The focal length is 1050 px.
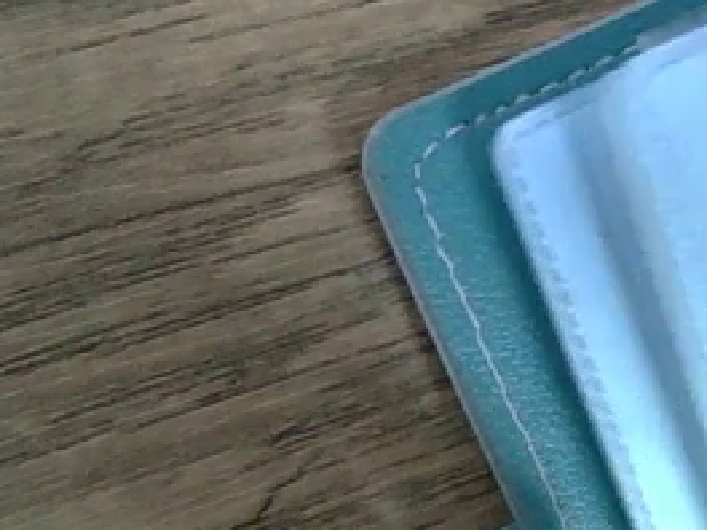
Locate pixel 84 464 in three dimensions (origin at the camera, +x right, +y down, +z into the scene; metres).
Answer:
(-0.023, 0.017, 0.094)

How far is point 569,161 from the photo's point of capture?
88 millimetres

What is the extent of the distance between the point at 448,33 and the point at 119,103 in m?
0.03

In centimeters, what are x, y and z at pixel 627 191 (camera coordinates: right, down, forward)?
(2.3, -0.6, 8.8)

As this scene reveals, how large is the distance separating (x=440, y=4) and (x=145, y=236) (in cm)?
3.3

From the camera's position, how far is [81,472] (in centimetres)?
9.4

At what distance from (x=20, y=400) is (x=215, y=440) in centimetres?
1.7

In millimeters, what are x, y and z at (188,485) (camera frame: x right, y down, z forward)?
(-14, 20, 96)

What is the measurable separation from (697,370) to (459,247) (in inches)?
0.94

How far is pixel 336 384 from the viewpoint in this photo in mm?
97

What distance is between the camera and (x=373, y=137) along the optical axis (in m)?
0.09

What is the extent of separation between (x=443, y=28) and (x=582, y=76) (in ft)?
0.04

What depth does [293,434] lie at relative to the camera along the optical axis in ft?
0.32

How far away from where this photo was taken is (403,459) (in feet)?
0.33

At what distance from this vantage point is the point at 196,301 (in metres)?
0.09

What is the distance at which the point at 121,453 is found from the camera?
0.10 metres

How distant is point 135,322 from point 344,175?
2.2 cm

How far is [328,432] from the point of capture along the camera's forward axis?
0.10 m
